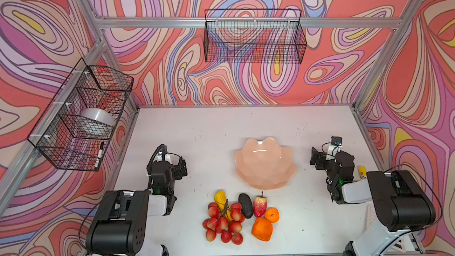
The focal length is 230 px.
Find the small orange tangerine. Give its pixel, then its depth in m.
(272, 214), 0.832 m
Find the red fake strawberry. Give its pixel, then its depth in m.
(260, 203), 0.850 m
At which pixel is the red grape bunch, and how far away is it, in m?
(218, 221), 0.790 m
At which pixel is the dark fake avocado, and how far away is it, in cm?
(247, 208), 84.5 cm
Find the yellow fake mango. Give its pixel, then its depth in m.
(220, 197), 0.871 m
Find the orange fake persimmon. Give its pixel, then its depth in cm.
(262, 227), 78.3 cm
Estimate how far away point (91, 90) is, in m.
0.764
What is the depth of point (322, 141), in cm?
109.3
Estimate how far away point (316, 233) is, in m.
0.831
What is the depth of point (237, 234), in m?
0.801
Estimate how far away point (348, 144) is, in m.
1.087
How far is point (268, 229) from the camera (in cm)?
78.4
